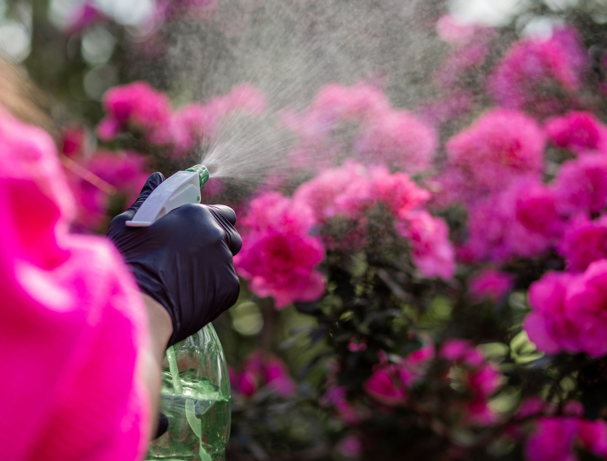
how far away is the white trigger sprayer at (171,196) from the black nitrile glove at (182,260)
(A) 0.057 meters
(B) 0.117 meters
(A) 0.057 meters
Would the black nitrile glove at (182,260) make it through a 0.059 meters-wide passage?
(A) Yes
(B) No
(B) No
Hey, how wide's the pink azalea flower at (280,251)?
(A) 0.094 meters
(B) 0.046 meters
(A) 0.094 meters
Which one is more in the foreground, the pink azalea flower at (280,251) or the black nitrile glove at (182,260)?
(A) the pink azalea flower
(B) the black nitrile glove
(B) the black nitrile glove
